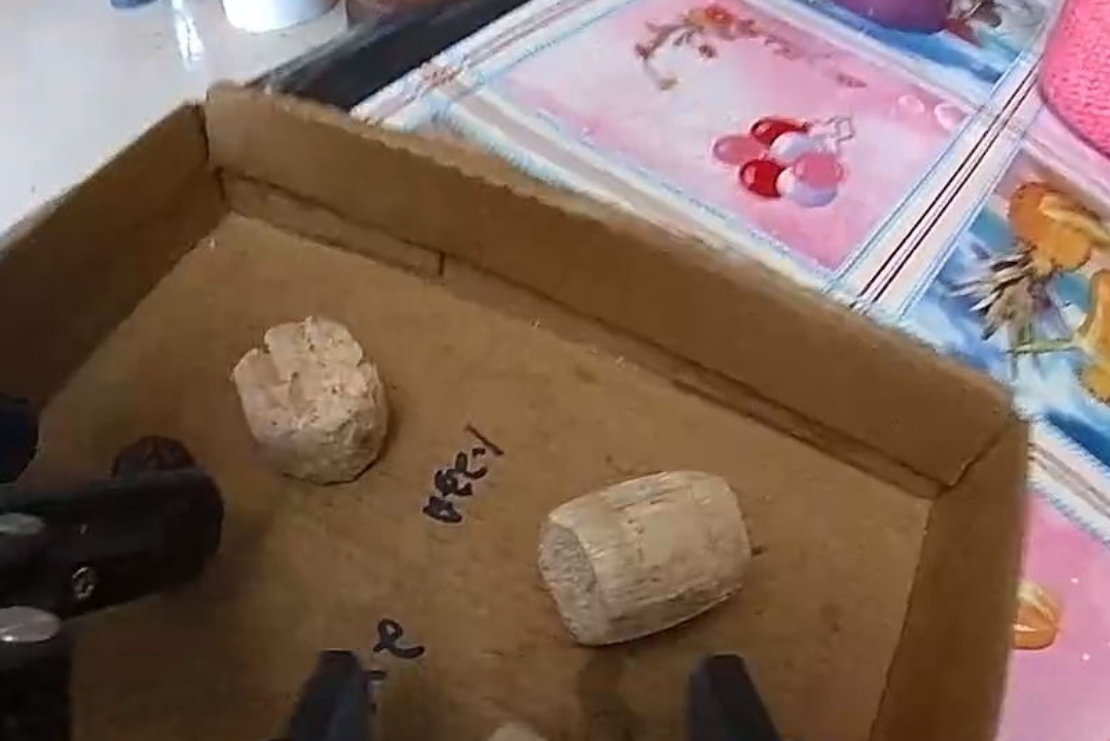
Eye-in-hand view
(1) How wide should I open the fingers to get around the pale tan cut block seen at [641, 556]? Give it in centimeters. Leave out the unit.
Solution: 3.6
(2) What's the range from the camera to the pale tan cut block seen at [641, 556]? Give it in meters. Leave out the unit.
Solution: 0.138
